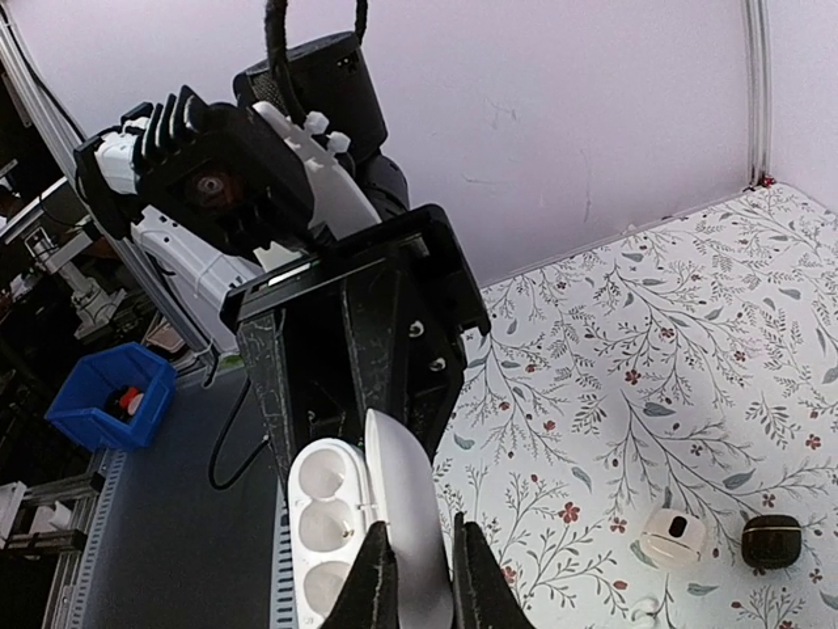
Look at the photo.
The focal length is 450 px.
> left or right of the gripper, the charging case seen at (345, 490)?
left
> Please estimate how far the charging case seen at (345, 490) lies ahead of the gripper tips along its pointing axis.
1.2 cm
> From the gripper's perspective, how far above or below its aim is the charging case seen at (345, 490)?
up 0.4 cm
